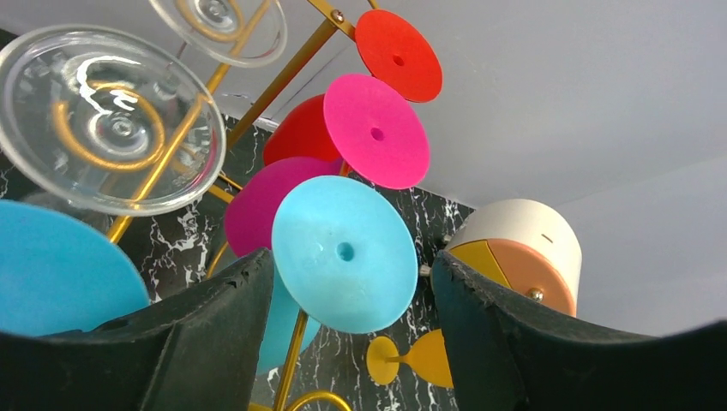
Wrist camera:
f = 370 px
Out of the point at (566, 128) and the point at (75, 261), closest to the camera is the point at (75, 261).
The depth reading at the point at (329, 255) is 16.2 centimetres.
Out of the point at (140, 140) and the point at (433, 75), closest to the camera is the point at (140, 140).
